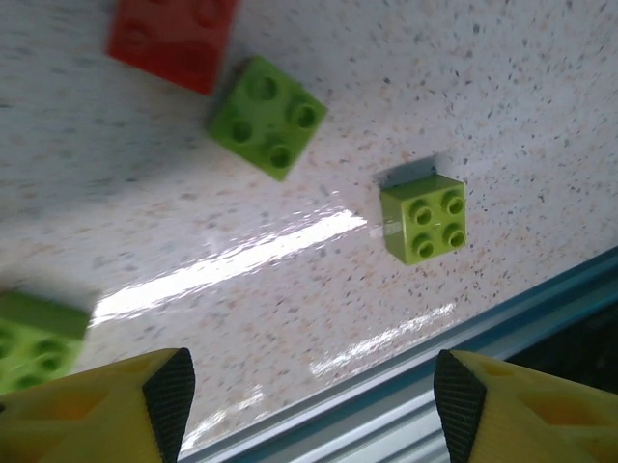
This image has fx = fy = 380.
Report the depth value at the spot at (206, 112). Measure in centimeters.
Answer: It's 14 cm away.
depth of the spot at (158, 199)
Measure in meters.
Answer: About 0.14 m from the camera.
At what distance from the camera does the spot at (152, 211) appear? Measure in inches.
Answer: I'd estimate 6 in.
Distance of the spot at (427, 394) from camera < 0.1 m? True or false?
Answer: false
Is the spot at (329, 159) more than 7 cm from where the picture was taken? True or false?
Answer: true
